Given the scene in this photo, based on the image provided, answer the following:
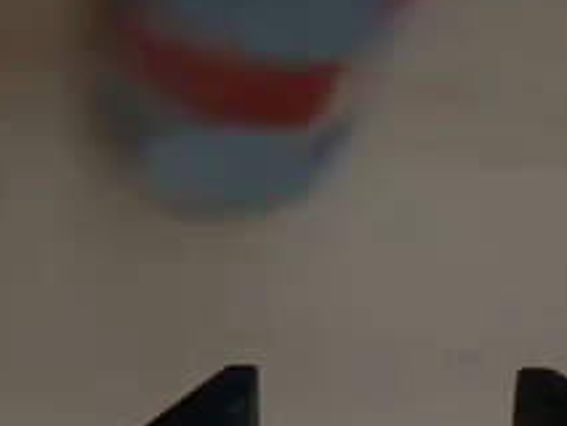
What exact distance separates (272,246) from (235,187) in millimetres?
15

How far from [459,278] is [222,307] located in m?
0.05

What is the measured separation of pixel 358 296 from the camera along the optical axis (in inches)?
6.70

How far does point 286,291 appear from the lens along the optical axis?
0.17 m

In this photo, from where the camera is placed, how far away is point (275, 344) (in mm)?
161

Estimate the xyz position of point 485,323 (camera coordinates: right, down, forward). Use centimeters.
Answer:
(4.1, 2.3, 17.3)

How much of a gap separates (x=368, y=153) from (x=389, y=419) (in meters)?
0.06

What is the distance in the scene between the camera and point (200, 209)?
0.565 feet

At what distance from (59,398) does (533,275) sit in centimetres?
9.9

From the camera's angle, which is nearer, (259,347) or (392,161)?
(259,347)

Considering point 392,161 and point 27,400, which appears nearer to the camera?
point 27,400

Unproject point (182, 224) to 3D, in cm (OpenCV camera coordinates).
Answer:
(-2.0, 0.3, 17.1)

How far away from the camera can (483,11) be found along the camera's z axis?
21.9 cm

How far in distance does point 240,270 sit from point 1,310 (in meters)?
0.04

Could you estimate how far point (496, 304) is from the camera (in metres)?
0.17

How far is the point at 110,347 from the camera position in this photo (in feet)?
0.51

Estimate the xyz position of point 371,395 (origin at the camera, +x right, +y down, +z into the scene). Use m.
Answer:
(0.017, 0.034, 0.160)

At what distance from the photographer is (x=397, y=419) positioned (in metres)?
0.16

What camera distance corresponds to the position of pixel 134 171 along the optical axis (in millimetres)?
174

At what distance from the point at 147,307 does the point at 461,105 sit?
0.294ft
